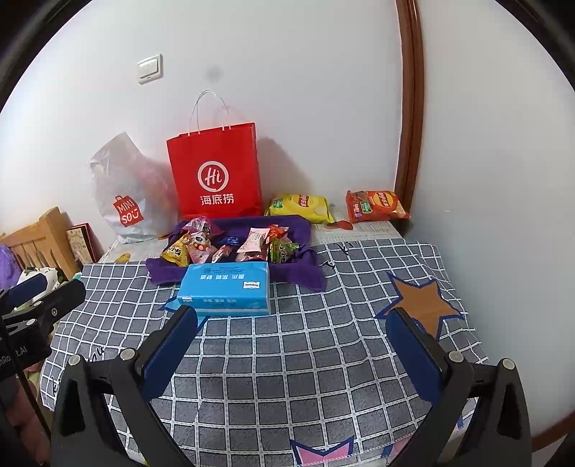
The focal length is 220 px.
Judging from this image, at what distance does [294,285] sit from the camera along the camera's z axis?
42.4cm

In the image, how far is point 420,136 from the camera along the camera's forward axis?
548 millimetres

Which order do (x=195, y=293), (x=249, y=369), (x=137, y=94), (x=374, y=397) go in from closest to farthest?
(x=374, y=397) < (x=249, y=369) < (x=195, y=293) < (x=137, y=94)

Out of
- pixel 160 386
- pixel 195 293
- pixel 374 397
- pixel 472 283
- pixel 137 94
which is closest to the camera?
pixel 160 386

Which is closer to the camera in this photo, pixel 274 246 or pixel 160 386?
pixel 160 386

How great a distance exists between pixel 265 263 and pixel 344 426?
29.6 cm

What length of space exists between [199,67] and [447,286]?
34.38 inches

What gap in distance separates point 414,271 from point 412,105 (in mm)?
505

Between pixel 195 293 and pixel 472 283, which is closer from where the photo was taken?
pixel 195 293

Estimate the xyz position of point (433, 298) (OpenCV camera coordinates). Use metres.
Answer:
(0.282, 0.108, 0.368)

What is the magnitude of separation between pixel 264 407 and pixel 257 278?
0.671ft

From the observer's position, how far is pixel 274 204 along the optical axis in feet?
2.00

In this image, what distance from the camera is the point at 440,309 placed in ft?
1.11

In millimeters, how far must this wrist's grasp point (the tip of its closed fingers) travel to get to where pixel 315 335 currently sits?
231

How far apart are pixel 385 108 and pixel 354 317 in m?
0.61

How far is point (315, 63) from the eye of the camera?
470 mm

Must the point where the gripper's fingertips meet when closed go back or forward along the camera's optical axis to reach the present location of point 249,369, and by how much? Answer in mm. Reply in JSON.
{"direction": "forward", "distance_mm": 145}

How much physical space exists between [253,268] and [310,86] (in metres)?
0.52

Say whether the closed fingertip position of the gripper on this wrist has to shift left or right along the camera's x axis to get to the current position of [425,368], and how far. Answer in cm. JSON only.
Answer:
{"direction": "right", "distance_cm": 5.0}

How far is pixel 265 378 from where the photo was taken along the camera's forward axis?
26.5 cm

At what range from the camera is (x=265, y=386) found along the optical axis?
256mm

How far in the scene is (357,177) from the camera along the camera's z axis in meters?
0.68

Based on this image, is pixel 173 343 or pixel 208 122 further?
pixel 208 122

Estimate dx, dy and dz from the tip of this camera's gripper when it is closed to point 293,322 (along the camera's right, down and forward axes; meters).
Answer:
(0.000, 0.093, 0.223)

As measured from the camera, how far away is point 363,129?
59.3 centimetres

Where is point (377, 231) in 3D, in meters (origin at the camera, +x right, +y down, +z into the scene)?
(0.237, -0.034, 0.581)

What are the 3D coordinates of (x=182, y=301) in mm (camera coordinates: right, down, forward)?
(-184, 95, 329)
